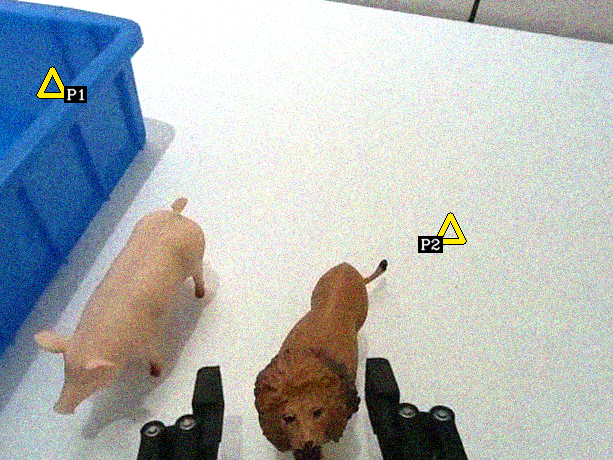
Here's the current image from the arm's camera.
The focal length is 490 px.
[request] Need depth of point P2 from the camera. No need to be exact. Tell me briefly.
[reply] It's about 279mm away.
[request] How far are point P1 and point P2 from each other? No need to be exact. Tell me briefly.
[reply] 255mm
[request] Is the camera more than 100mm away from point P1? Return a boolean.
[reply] True
